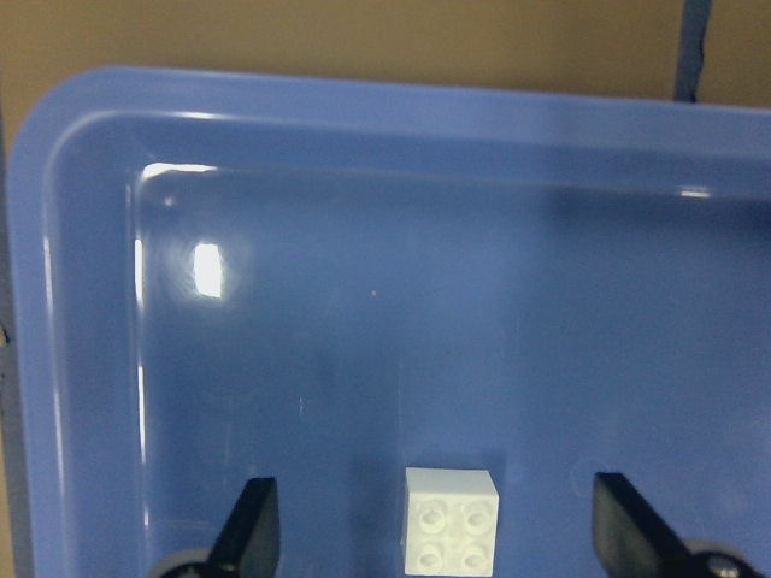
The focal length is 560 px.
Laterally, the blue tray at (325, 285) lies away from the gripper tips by 3.5 centimetres left.
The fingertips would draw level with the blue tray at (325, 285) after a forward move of 4.7 centimetres.
